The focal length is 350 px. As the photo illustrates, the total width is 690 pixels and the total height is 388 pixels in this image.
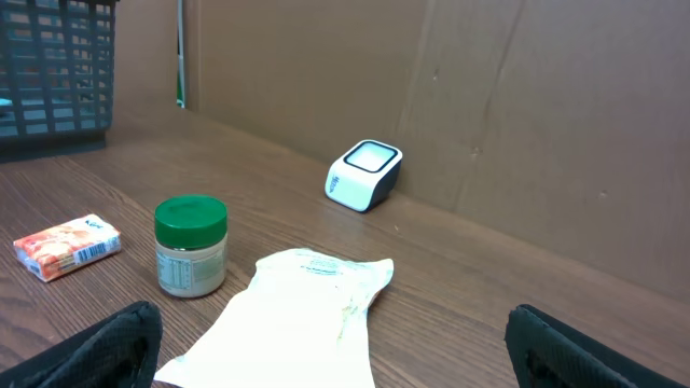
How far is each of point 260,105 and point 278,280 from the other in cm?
61.4

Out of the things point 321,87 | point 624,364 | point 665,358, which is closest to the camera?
point 624,364

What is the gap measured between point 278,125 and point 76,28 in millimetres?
414

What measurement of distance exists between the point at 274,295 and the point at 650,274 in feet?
1.751

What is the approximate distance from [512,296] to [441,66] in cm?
37.8

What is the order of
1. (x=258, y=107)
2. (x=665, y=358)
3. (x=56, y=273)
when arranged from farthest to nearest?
(x=258, y=107)
(x=665, y=358)
(x=56, y=273)

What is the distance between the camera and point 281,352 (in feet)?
0.916

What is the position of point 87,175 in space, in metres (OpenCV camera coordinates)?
(-0.398, -0.027, 0.543)

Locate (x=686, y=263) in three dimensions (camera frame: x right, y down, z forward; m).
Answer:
(0.468, 0.097, 0.472)

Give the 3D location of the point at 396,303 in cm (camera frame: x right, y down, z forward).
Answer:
(6.1, 12.4, 39.0)

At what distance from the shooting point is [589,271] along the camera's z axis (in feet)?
1.718

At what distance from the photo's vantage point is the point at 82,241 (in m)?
0.360

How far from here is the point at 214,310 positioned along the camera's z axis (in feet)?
1.103

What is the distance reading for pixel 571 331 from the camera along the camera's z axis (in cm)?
7.7

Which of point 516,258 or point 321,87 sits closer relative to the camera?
point 516,258

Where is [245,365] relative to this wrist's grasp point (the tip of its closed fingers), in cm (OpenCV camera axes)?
(-7.4, 9.9, 17.3)

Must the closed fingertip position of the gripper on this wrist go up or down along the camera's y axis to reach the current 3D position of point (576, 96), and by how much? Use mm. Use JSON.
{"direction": "up", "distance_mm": 172}

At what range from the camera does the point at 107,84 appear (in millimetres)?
593

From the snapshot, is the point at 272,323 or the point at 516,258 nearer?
the point at 272,323

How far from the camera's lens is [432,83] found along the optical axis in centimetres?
60.2

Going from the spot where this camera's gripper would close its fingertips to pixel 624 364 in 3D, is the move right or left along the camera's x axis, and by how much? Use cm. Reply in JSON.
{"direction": "right", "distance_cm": 5.2}

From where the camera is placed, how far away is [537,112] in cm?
52.5

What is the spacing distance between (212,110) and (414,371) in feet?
2.949

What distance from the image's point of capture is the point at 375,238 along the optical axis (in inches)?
20.12

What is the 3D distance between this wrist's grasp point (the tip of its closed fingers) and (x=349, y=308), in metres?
0.245

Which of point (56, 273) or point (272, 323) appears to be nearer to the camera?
point (272, 323)

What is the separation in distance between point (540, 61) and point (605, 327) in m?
0.364
